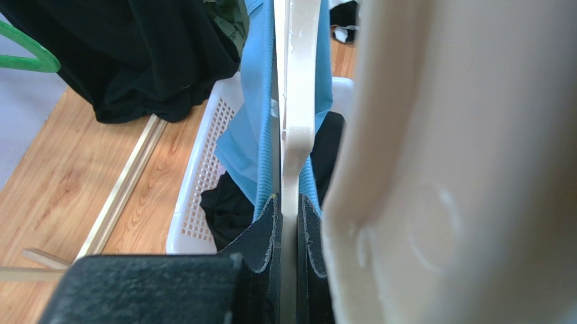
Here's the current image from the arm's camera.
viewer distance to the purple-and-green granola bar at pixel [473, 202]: Not in view
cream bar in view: Yes
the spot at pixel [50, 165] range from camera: 63.2cm
